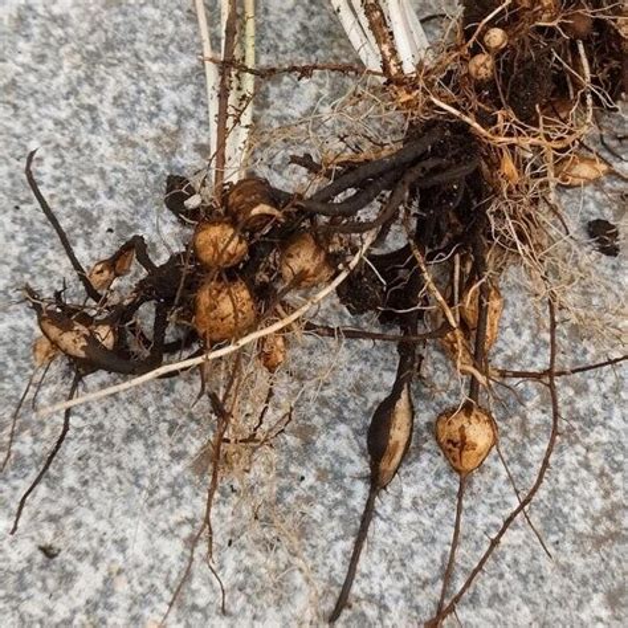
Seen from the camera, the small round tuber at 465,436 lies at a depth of 32.5 cm.
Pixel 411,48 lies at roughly 34.2 cm from the camera.
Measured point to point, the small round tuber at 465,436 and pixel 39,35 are 13.8 cm apart.
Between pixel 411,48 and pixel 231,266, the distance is 7.4 cm.
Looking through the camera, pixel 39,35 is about 34.8 cm away.
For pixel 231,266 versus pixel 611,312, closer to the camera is pixel 231,266.
